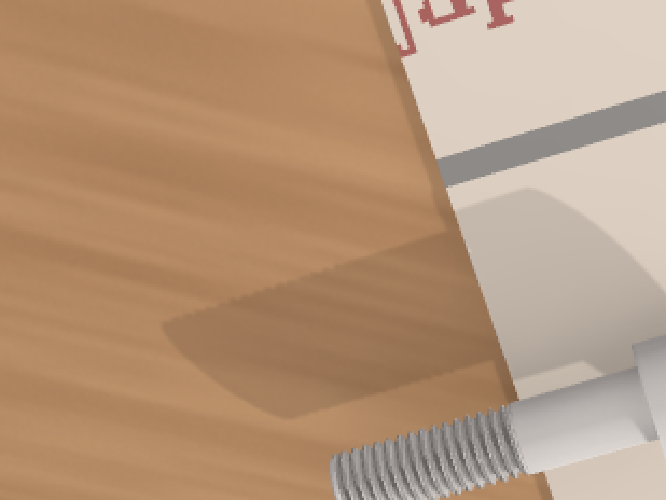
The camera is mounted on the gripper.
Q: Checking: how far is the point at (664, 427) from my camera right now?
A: approx. 5.3 inches
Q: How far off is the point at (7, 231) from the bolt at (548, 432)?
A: approx. 2.9 inches
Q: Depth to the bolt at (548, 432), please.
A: approx. 5.5 inches
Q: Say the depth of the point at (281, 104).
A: approx. 5.5 inches
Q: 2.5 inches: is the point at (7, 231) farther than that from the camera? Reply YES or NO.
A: YES
